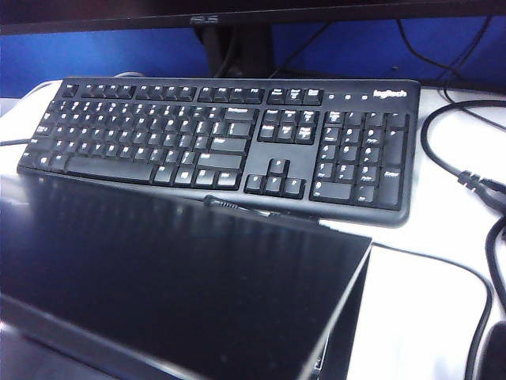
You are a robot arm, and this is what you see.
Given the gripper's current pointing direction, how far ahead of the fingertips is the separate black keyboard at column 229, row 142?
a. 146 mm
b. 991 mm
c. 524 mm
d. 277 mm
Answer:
d
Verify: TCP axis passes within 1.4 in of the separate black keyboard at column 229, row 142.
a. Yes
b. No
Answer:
b
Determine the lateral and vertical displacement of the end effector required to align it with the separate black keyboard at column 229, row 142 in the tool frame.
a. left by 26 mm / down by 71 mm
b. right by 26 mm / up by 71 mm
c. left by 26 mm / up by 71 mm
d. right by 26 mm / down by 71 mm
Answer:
a
